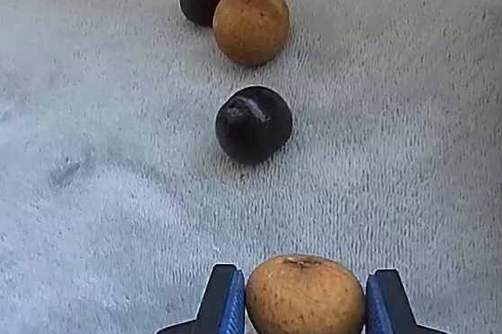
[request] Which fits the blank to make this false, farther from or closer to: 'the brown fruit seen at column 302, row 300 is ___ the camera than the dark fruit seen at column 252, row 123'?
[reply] farther from
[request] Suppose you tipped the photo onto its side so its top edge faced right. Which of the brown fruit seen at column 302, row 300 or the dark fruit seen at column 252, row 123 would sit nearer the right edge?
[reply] the dark fruit
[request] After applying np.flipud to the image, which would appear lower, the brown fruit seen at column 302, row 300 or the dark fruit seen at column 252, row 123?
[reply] the dark fruit
